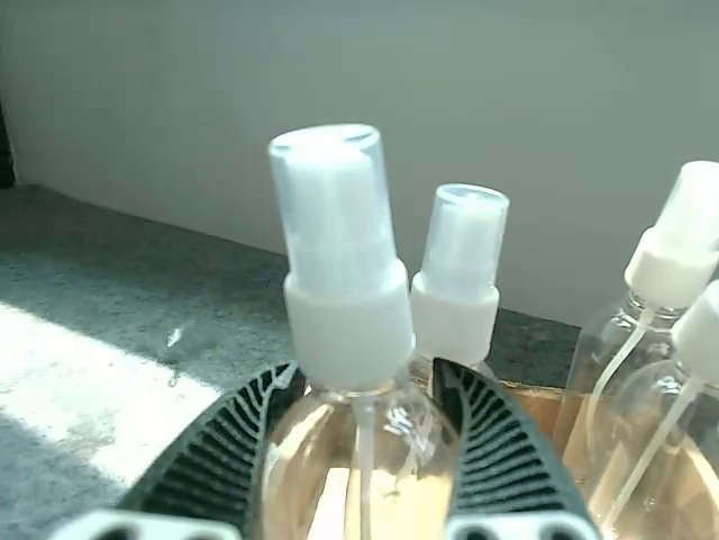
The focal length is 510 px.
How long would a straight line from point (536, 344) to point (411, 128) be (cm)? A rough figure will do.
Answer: Somewhere around 18cm.
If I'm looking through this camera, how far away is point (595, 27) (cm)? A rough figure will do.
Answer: I'd estimate 30cm.
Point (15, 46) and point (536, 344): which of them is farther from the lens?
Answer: Point (15, 46) is further away.
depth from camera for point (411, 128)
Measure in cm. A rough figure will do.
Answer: 37cm.
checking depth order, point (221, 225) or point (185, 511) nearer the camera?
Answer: Point (185, 511) is nearer the lens.
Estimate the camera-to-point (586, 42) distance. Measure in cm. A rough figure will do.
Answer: It's about 30cm away.
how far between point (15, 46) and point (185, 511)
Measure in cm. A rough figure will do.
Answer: Somewhere around 60cm.
